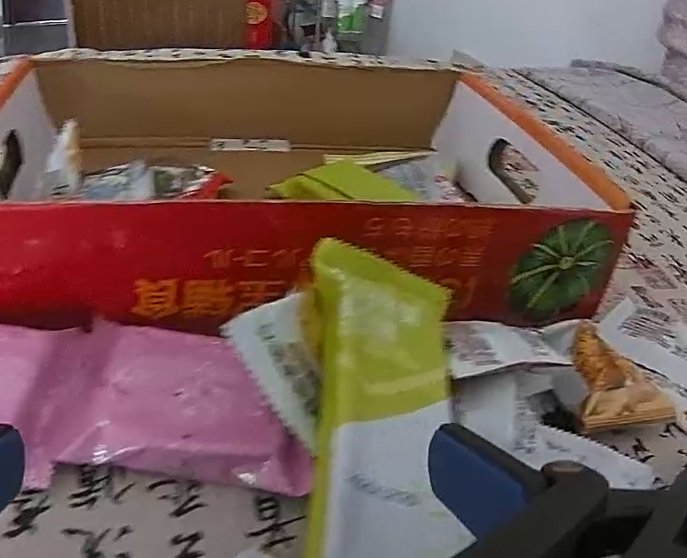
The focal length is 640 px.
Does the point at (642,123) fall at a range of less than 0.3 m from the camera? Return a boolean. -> False
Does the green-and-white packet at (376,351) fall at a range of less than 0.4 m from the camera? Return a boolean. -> True
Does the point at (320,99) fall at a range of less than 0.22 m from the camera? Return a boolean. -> False
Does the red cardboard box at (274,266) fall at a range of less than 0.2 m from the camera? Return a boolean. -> False
